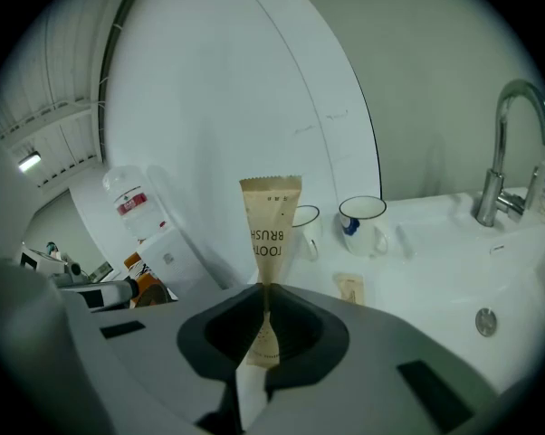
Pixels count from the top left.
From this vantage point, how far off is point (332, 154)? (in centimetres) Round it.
25 centimetres

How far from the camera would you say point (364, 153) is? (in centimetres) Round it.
22 centimetres

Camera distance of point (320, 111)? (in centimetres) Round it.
22 centimetres

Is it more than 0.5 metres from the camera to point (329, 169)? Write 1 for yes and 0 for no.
0

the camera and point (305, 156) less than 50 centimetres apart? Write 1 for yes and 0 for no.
1

